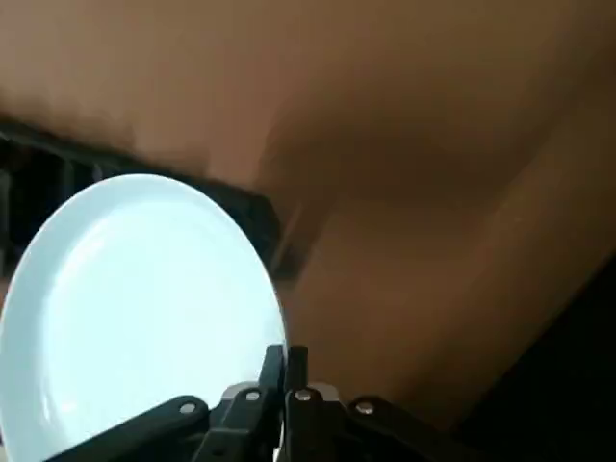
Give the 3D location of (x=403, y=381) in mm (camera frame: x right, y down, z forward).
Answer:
(147, 233, 579)

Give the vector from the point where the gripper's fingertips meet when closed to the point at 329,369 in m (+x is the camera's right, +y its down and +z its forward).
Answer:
(0.038, 0.143, 0.382)

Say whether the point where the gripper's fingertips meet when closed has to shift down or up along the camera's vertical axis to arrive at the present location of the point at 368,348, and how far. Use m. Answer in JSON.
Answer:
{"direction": "down", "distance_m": 0.109}

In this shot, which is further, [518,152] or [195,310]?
[518,152]

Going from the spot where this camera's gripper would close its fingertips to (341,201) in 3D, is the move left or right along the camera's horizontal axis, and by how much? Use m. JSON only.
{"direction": "right", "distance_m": 0.042}

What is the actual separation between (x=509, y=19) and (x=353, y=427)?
0.35 metres

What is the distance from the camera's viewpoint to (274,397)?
0.376 ft

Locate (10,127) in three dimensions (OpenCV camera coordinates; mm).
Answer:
(-236, -83, 292)

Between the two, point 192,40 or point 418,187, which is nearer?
point 192,40

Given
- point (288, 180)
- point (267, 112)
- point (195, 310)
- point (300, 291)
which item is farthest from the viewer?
point (300, 291)

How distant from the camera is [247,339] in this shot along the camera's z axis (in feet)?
0.51

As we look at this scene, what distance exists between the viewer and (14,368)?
188 mm

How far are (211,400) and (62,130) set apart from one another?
27.4 cm

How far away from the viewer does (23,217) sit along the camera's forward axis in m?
0.33

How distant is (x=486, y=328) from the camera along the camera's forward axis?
1.759 feet

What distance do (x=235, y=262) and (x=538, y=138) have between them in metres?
0.36

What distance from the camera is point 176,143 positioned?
33.3cm

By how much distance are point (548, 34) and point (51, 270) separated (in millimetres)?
418

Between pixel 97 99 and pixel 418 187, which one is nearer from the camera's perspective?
pixel 97 99

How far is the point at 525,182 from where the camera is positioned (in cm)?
40.7

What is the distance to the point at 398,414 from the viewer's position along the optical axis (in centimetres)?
10.0

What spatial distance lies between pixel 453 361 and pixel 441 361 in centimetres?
2.1

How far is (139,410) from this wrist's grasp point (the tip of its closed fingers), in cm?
8.8

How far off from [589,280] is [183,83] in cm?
56.6

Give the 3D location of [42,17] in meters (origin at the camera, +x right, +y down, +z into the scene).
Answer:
(-0.194, -0.157, 0.271)

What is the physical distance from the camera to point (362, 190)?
38.5cm

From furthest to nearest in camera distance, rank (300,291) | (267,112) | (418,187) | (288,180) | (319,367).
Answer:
(319,367) > (300,291) > (418,187) > (288,180) > (267,112)
